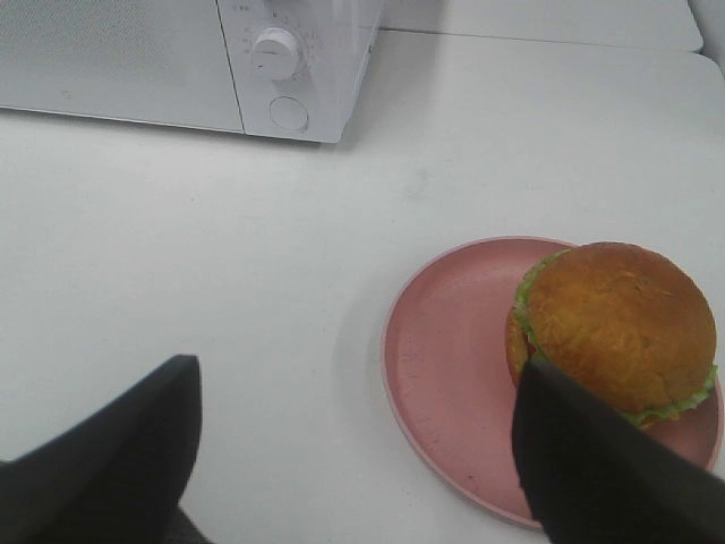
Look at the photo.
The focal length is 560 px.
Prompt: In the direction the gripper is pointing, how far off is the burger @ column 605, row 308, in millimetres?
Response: 151 millimetres

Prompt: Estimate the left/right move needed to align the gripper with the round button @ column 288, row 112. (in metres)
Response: left: 0.057 metres

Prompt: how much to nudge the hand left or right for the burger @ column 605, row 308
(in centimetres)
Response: right: 12.4 centimetres

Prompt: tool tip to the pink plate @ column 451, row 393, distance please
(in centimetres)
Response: 26.1 centimetres

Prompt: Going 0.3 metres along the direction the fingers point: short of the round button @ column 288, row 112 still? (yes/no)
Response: yes

